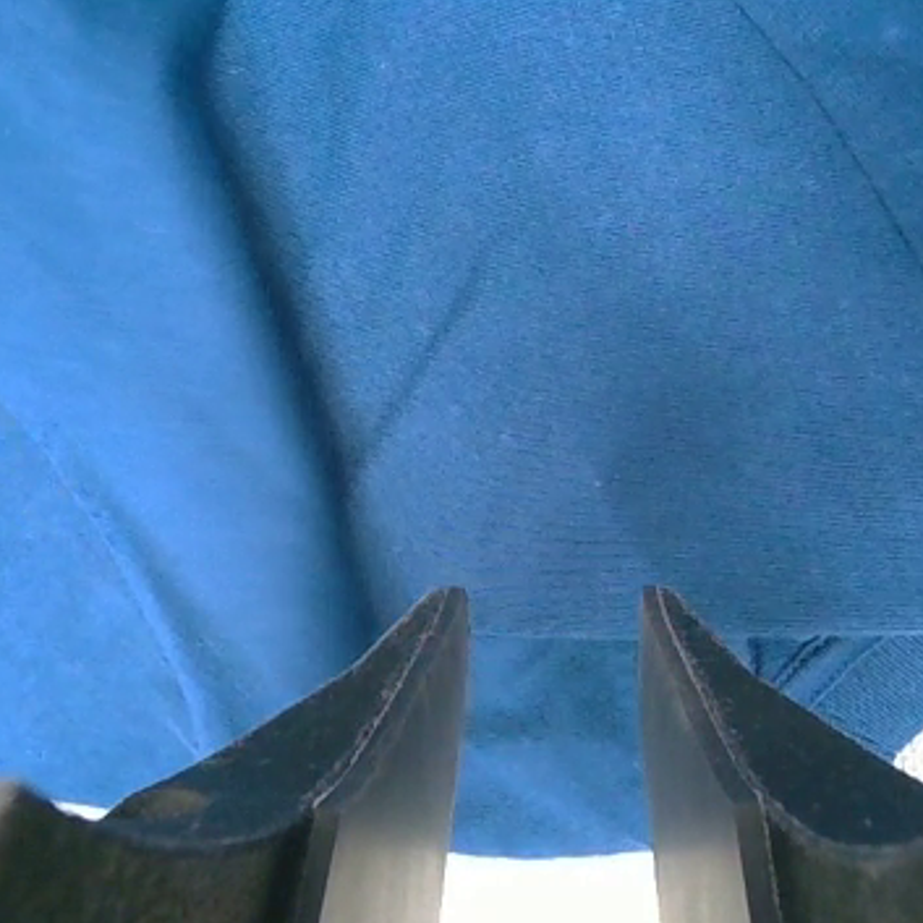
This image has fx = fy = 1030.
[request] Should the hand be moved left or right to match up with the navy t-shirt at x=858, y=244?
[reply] Going by the photo, right.
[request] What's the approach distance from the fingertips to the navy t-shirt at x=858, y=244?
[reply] Looks like 0.047 m.
